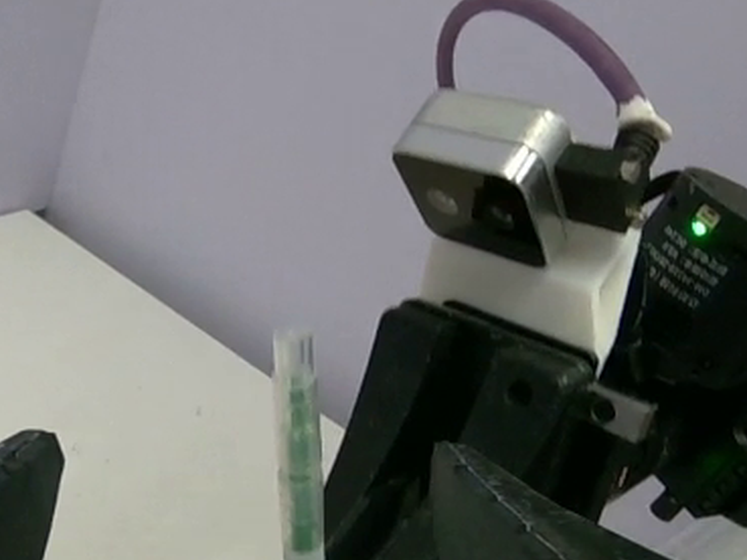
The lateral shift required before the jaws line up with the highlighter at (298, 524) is 0.012 m right.
